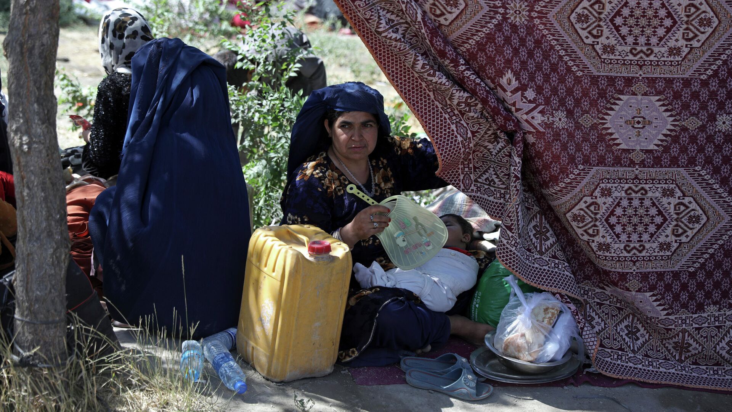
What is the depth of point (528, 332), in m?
3.096
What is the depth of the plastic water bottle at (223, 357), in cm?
290.4
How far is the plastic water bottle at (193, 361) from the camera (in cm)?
276.4
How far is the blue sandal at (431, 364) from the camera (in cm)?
315.2
